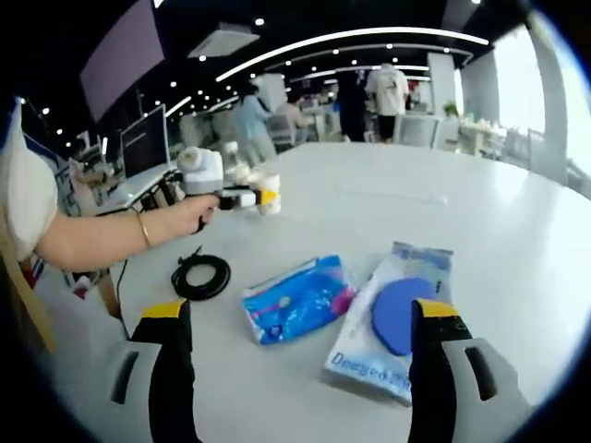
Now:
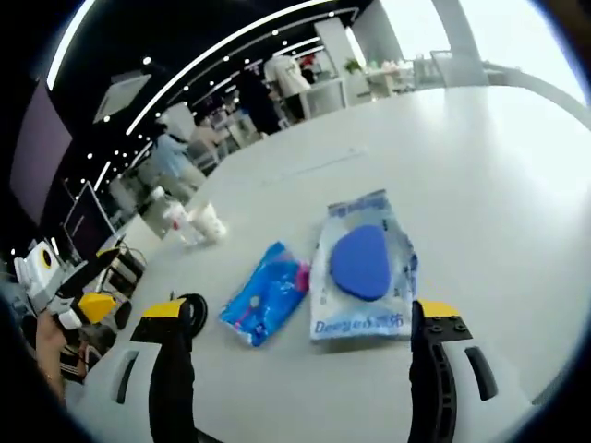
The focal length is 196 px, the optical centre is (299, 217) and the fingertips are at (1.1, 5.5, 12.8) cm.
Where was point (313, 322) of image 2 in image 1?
[334, 351]
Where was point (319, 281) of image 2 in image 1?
[356, 313]
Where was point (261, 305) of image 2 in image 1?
[289, 308]
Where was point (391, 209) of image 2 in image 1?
[449, 274]
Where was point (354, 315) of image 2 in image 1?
[374, 361]
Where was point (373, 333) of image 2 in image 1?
[384, 387]
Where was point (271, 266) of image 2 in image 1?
[317, 275]
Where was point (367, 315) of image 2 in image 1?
[386, 367]
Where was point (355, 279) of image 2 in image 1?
[391, 327]
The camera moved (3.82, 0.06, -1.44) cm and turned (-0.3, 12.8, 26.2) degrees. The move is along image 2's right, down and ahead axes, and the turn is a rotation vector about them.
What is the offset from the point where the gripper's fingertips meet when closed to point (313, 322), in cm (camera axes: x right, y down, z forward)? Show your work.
Same point in image 1: (334, 351)
Lens distortion: too large to triangulate
Estimated depth ≈ 18.0 cm
Right of the camera ≈ 1.4 cm
Down from the camera ≈ 10.8 cm
Offset = (right, down, depth) - fingertips = (1.4, 10.8, 18.0) - (1.1, 5.5, 12.8) = (0.3, 5.3, 5.2) cm
If I closed now, would that point be between the fingertips? no
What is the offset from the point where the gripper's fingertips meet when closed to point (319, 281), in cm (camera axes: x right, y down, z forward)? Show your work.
Same point in image 1: (356, 313)
Lens distortion: too large to triangulate
Estimated depth ≈ 22.2 cm
Right of the camera ≈ 2.3 cm
Down from the camera ≈ 7.6 cm
Offset = (right, down, depth) - fingertips = (2.3, 7.6, 22.2) - (1.1, 5.5, 12.8) = (1.2, 2.1, 9.4) cm
If I closed now, would that point be between the fingertips? no
